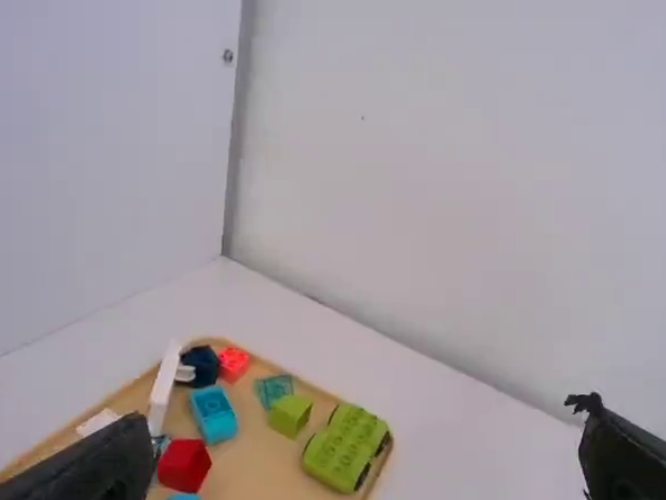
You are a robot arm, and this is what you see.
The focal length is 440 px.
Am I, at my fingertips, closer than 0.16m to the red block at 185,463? no
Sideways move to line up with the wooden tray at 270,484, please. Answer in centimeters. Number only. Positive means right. -8.7
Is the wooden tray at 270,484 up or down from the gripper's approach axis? down
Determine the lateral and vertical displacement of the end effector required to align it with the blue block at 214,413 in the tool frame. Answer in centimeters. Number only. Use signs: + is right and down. -14.9, 23.9
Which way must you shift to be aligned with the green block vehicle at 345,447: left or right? left
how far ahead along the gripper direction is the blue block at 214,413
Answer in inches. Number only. 10.1
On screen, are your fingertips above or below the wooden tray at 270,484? above
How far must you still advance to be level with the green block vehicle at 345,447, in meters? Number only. 0.238
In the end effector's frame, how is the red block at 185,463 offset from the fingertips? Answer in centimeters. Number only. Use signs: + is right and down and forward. -15.1, 23.0, 18.8
